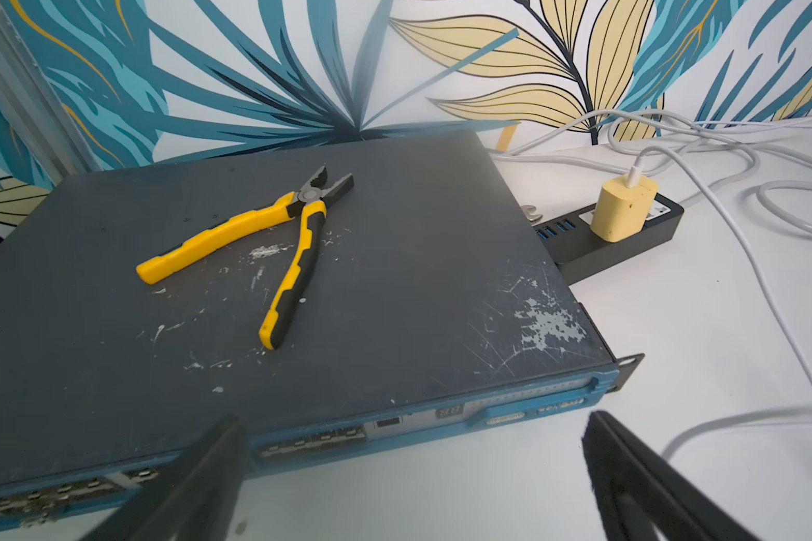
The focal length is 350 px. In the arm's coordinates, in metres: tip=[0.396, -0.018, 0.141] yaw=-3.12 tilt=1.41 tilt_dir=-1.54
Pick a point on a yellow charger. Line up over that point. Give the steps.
Yellow charger: pixel (622, 209)
Where the gripper would land: (418, 540)
Offset right in the picture ≈ 0.168 m
Offset up in the picture ≈ 0.189 m
Picture right, in the arm's axes = (cos(yaw), sin(yaw)) = (cos(-3.12), sin(-3.12)) = (-1.000, -0.022)
Picture up, in the arm's axes = (-sin(yaw), cos(yaw)) = (0.022, -1.000)
Move = offset right × picture right + offset up × picture up = 0.168 × (-1.000, -0.022) + 0.189 × (0.022, -1.000) = (-0.164, -0.193) m
Target = tip + move = (0.396, -0.018) + (-0.164, -0.193) = (0.232, -0.211) m
Length of the move = √((-0.164)² + (-0.193)²) = 0.253 m
Lined up before the move (within 0.02 m)? 0.253 ≥ 0.02, so no
